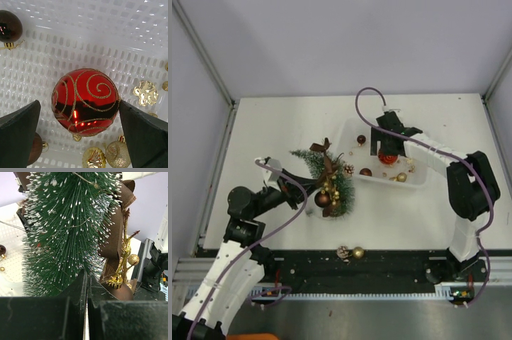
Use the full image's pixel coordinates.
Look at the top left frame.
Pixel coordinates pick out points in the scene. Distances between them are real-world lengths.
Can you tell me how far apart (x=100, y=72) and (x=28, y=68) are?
0.113 m

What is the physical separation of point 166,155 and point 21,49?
200 millimetres

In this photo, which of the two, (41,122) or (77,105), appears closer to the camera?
(77,105)

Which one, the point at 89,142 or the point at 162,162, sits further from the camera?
the point at 89,142

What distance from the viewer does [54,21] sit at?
0.186 metres

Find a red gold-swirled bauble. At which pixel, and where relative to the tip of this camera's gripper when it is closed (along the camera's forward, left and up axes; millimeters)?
(85, 100), offset (-29, -6, 7)

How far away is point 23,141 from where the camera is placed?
0.103m

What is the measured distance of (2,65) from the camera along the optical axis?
199mm

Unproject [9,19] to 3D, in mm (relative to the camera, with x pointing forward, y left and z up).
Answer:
(158, 87, 75)

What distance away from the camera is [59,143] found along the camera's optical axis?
220mm

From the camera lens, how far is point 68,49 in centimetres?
19.2

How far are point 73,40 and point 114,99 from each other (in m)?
0.104

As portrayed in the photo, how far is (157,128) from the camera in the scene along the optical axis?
78 millimetres

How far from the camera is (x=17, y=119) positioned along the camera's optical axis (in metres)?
0.093

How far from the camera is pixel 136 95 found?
0.200 metres

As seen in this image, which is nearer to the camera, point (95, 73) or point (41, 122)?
point (95, 73)

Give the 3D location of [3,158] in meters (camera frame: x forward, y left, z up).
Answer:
(0.076, 0.046, -0.043)

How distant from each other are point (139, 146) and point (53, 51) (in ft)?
0.512
